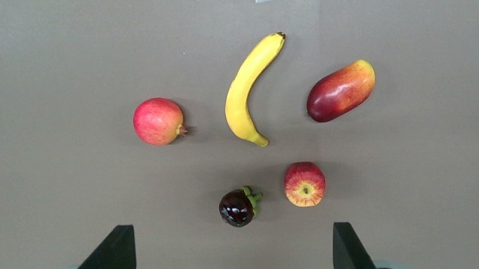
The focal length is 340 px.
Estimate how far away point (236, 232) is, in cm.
60.9
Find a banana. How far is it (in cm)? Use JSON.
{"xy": [265, 52], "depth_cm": 52.2}
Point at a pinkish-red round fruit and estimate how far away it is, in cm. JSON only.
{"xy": [159, 117], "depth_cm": 52.0}
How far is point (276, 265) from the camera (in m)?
0.614
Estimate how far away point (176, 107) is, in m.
0.554
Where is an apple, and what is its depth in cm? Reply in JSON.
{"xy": [303, 179], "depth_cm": 52.6}
